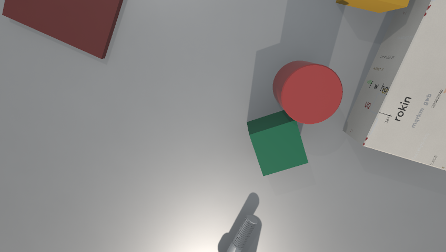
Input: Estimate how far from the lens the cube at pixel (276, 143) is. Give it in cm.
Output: around 20.5 cm
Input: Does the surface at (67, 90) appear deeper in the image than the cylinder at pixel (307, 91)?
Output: yes
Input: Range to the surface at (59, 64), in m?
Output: around 0.228 m
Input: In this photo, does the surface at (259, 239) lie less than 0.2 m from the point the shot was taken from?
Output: no
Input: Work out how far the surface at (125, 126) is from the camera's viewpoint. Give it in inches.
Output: around 9.5 in
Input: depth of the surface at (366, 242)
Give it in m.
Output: around 0.268 m
